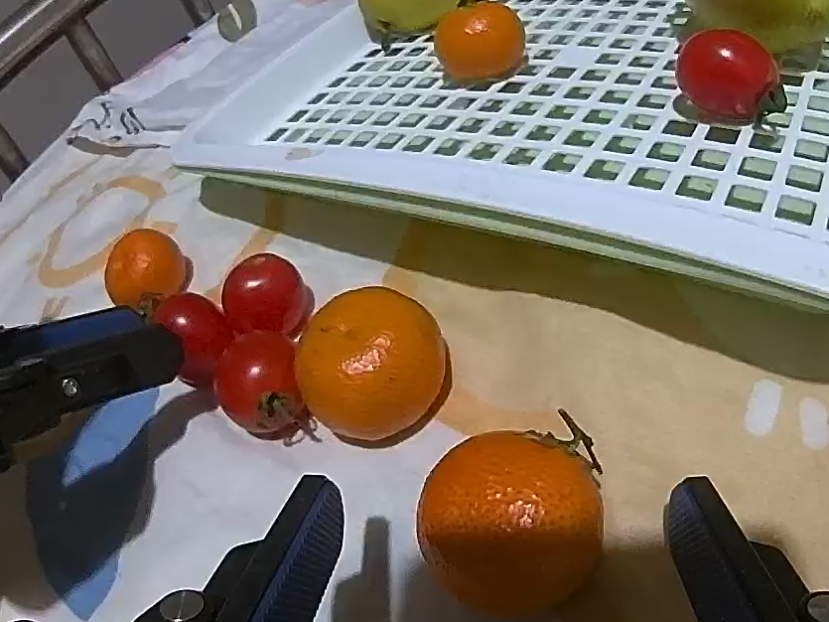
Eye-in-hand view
> Hauling the small tomato located at <728, 75> over to the small tangerine located at <480, 40>, which side of the small tomato located at <728, 75> is the trailing side, left or right?
(1) left
(2) right
(2)
> For the longest reach from an image edge to the small tomato located at <728, 75>, should the arm enter from the right or left edge?
(1) right
(2) left
(2)
> If y counts upward from the bottom of the image, does max(y of the stemmed tangerine located at <511, 522>, y of the small tangerine located at <480, 40>) equal the y of the stemmed tangerine located at <511, 522>?
(1) no
(2) yes
(1)
> When handing tools across in bottom-to-top image order, which of the small tangerine located at <480, 40> or the stemmed tangerine located at <511, 522> passes over first?
(1) the small tangerine
(2) the stemmed tangerine
(2)
> Subtracting the camera distance of the small tangerine located at <480, 40> from that of the stemmed tangerine located at <511, 522>, is the result positive or negative?
(1) negative
(2) positive
(1)
